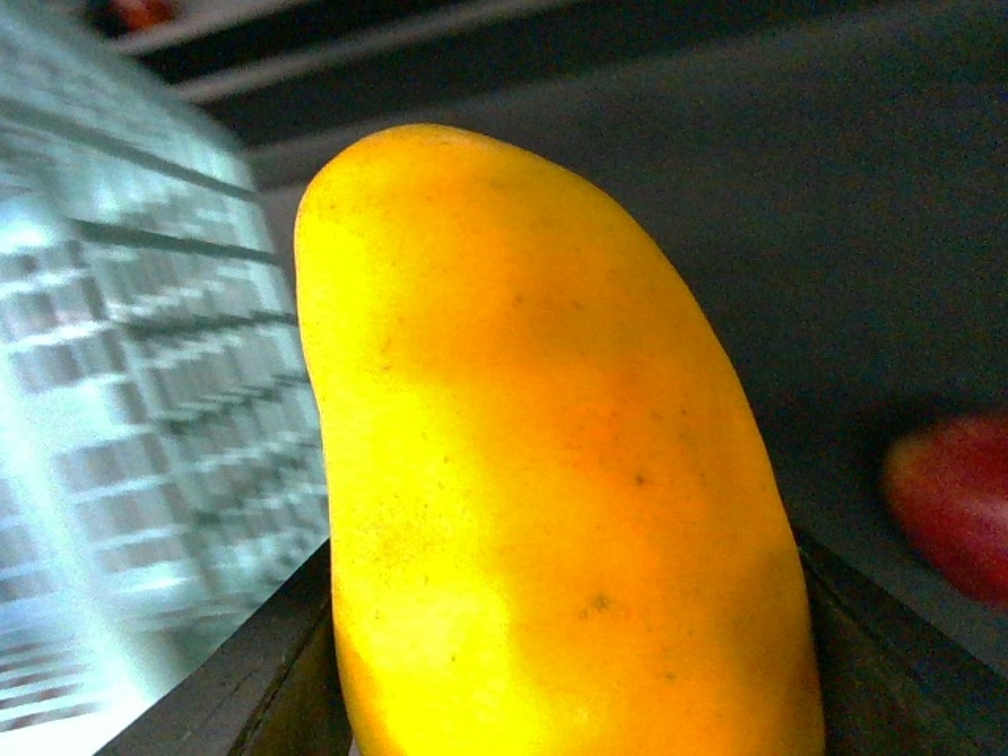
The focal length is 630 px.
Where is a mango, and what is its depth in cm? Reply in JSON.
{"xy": [569, 578], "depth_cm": 6.3}
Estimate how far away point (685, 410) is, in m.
0.070
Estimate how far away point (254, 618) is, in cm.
7.2
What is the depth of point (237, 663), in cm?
6.6
